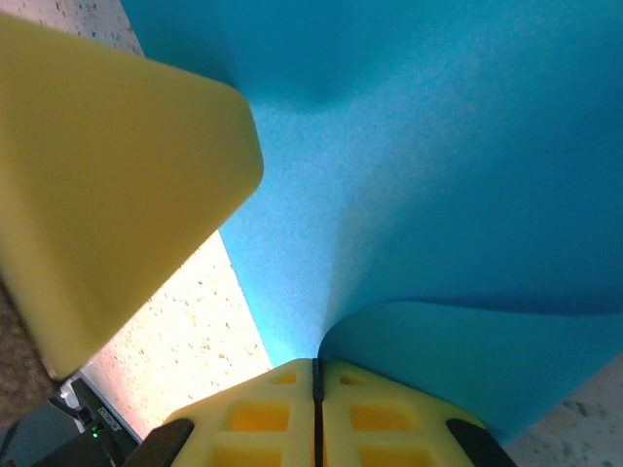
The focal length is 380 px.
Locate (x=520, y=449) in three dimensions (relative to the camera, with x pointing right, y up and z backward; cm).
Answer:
(3.7, -3.8, -6.7)

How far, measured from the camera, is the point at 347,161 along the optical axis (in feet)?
0.232

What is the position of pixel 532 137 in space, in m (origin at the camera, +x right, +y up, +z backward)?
(0.029, 0.013, -0.049)

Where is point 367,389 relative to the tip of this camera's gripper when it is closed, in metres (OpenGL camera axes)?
(0.009, 0.005, 0.020)

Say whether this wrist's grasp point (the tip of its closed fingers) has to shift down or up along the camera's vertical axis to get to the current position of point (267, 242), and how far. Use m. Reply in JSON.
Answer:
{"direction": "up", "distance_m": 0.033}

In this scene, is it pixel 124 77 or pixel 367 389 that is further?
pixel 367 389

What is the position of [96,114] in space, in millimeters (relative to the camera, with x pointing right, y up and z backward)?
(-22, 13, -38)

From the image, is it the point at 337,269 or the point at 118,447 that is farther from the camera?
the point at 118,447

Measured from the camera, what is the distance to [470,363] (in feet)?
0.216

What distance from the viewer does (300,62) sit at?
0.070 meters

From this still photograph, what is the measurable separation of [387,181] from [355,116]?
0.041ft

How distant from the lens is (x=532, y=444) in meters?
0.065

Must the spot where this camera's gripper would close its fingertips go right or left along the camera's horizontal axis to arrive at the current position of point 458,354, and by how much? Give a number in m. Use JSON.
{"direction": "right", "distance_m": 0.024}

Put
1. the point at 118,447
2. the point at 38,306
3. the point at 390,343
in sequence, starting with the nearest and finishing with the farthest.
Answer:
the point at 38,306, the point at 390,343, the point at 118,447

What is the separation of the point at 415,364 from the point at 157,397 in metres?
0.200

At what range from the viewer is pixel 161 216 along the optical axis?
0.045 meters

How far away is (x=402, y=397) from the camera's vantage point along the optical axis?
70 millimetres

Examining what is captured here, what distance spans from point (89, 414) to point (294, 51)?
0.439 meters

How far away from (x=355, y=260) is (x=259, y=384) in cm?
3.1

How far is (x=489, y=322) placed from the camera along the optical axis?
0.062 m

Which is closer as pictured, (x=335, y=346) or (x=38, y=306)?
(x=38, y=306)

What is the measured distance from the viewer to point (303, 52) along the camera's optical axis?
68 mm

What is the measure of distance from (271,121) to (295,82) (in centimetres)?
1.1

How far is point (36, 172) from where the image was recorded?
0.034 metres

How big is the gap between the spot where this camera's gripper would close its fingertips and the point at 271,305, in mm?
24

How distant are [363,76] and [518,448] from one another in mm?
70

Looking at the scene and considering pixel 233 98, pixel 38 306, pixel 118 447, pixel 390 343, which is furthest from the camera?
pixel 118 447
